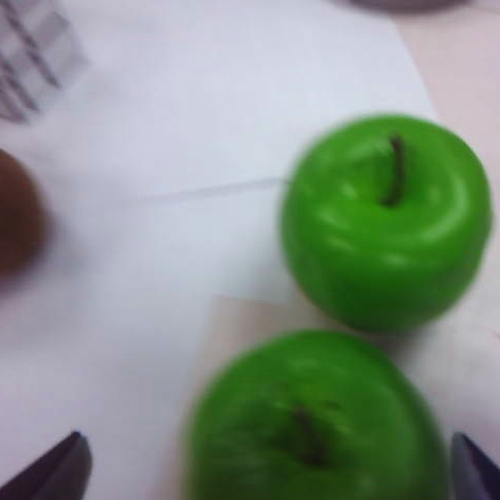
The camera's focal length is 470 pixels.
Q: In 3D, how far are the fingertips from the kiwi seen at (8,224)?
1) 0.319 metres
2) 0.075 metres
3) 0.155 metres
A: 3
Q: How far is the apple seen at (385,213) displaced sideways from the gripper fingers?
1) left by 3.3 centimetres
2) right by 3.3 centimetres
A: 2
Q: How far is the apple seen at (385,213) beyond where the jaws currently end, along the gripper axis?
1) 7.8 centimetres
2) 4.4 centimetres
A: 1
